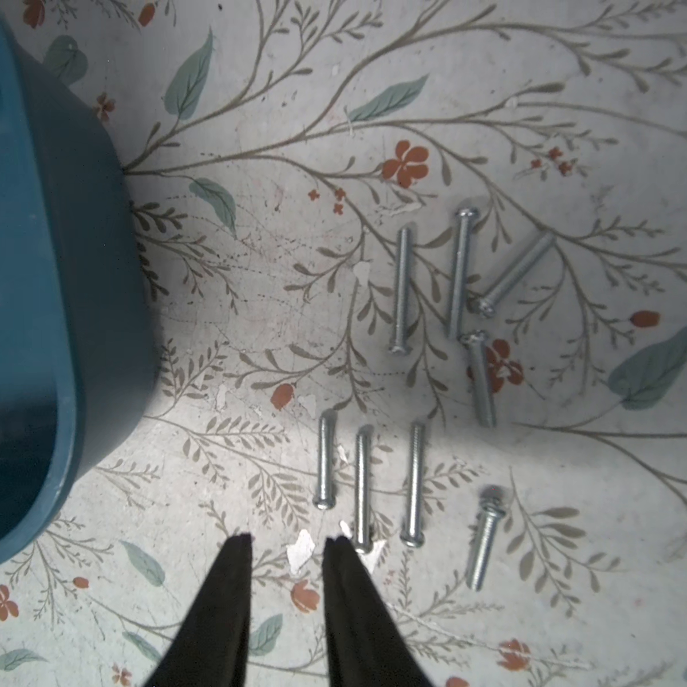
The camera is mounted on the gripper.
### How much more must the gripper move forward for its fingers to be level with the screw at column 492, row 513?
approximately 35 millimeters

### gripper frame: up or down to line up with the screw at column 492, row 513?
down

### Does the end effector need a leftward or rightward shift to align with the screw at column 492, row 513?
right

